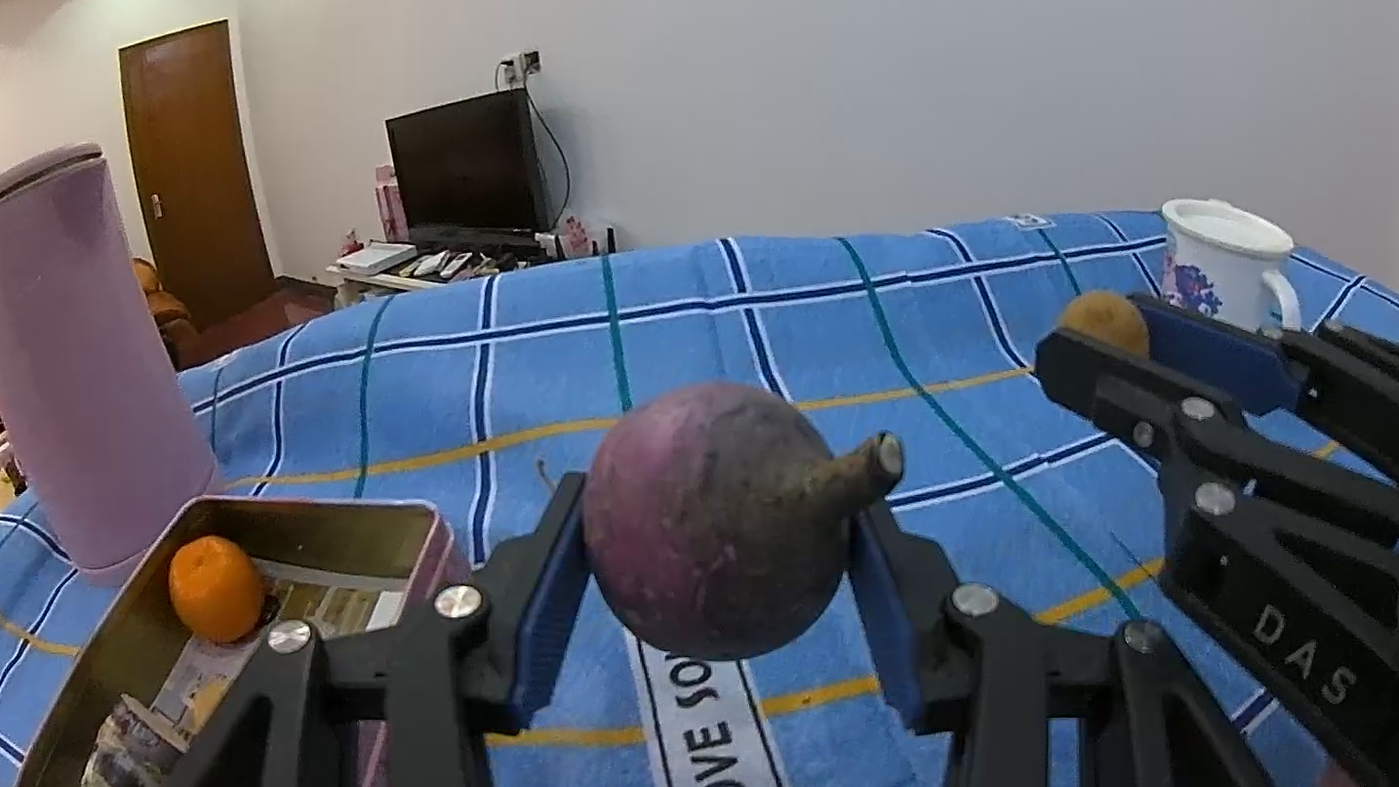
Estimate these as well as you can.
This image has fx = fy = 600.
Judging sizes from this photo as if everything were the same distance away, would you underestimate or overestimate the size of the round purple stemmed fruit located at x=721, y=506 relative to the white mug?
Overestimate
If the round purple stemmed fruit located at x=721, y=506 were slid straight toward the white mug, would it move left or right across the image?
Right
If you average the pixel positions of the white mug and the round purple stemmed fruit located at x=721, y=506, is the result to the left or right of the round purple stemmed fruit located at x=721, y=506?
Right
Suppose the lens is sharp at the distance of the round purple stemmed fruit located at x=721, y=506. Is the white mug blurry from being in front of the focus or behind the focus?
Behind the focus
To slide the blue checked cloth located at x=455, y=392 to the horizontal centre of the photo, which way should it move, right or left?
Right
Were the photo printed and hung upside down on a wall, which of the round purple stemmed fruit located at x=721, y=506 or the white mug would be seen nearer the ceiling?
The round purple stemmed fruit
